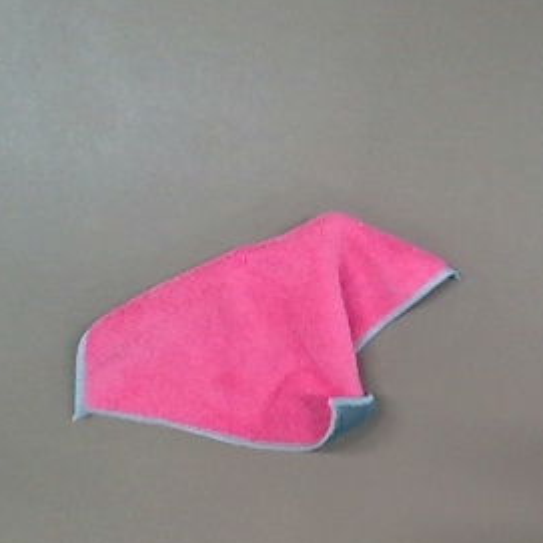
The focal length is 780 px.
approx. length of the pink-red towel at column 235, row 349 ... 26.6 cm.
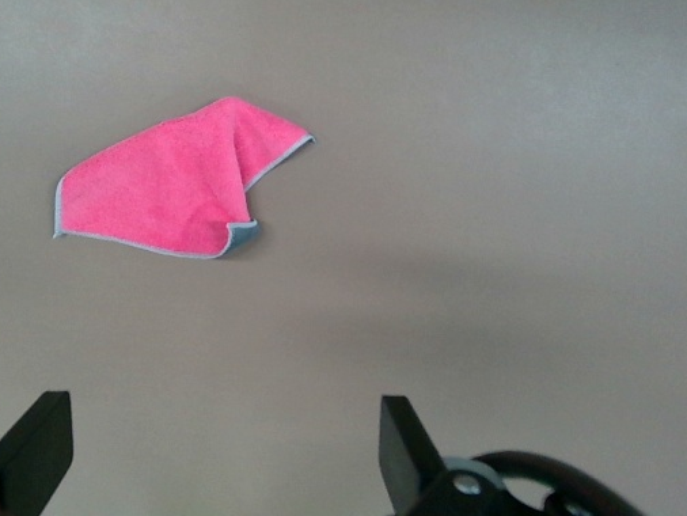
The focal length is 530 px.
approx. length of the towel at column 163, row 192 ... 27.1 cm.
